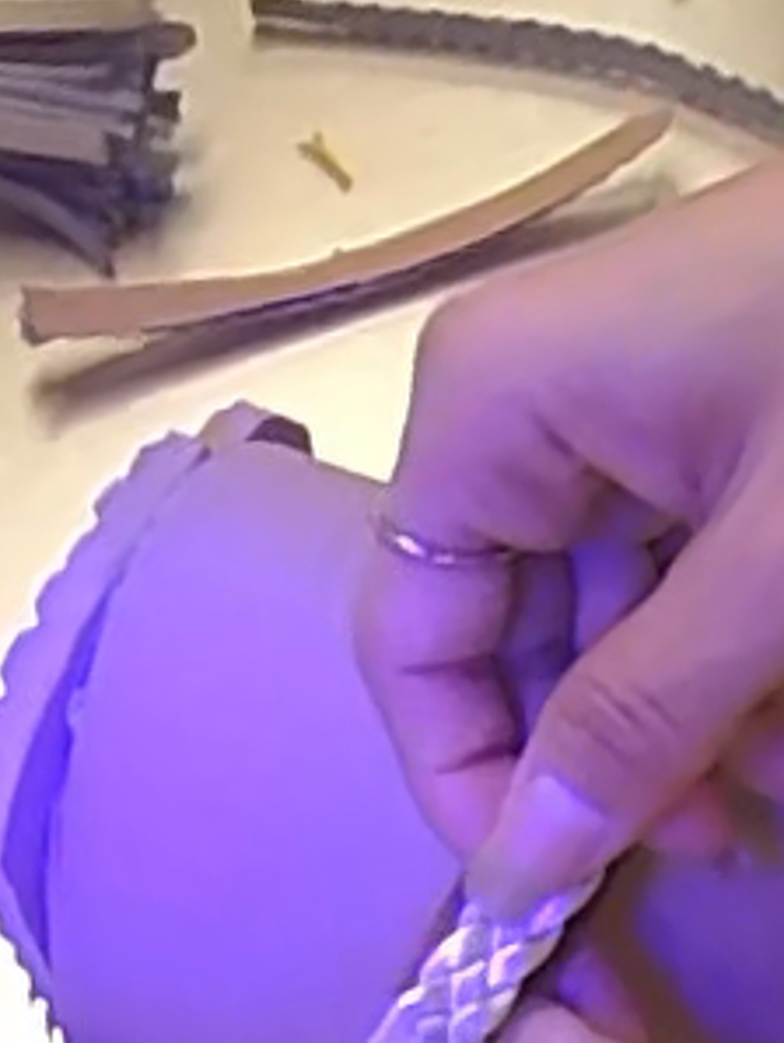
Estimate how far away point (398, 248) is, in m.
0.519
